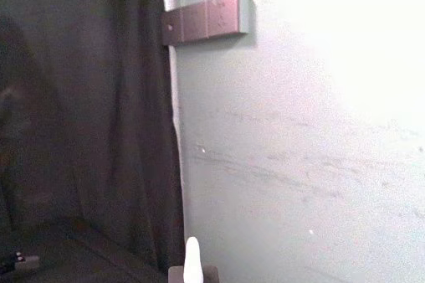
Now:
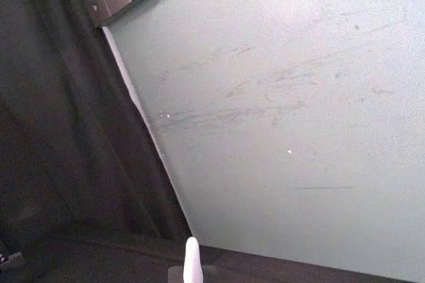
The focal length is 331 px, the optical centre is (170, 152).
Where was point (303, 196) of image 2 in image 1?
[308, 276]
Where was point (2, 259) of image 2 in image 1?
[19, 258]
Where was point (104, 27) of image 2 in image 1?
[171, 46]
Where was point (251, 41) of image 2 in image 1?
[311, 119]
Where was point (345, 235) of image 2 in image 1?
out of view
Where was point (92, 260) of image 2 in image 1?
[94, 273]
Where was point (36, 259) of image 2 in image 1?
[38, 248]
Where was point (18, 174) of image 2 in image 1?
[45, 159]
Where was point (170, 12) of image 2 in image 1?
[241, 60]
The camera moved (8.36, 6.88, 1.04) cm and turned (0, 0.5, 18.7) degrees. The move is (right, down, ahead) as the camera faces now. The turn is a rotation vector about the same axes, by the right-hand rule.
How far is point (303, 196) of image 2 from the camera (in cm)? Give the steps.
Same point in image 1: (308, 276)
Lens distortion: small
Corrected for the turn = (308, 276) rotated by (0, -0.5, -18.7) degrees = (337, 225)
Shift in x = 337 - 303 = 34 px
Pixels from centre = 337 - 170 = 167 px
Depth = (focal length × move right - pixels from centre × move ahead) / shift = (331 × 8.36 - 167 × 1.04) / 34 = (2767.16 - 173.68) / 34 = 2593.48 / 34 = 76.3 cm
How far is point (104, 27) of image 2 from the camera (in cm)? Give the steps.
Same point in image 1: (171, 46)
Lens distortion: small
Corrected for the turn = (171, 46) rotated by (0, -0.5, -18.7) degrees = (134, 52)
Shift in x = 134 - 104 = 30 px
Pixels from centre = 134 - 170 = -36 px
Depth = (focal length × move right - pixels from centre × move ahead) / shift = (331 × 8.36 - (-36) × 1.04) / 30 = (2767.16 - (-37.44)) / 30 = 2804.6 / 30 = 93.5 cm
